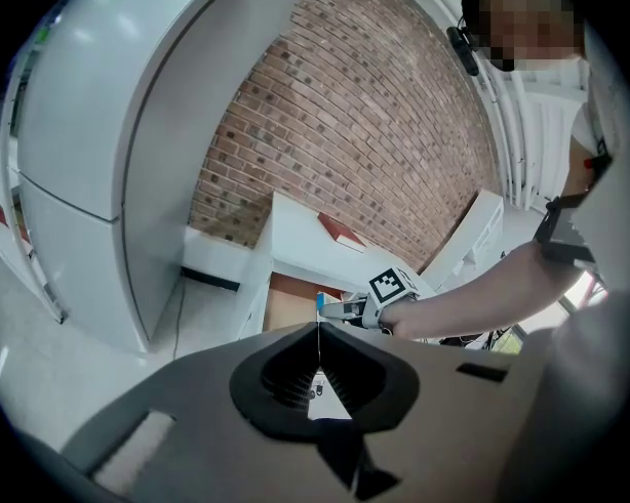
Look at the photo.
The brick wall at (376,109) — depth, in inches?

26.2 inches or so.

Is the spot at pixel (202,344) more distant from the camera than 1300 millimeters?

no

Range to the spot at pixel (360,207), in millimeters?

Maybe 1007 millimeters.

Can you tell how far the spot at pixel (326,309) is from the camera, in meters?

It's 0.310 meters away.

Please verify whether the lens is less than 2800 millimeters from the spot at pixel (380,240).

yes

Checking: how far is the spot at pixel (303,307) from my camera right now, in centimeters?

It's about 57.8 centimeters away.

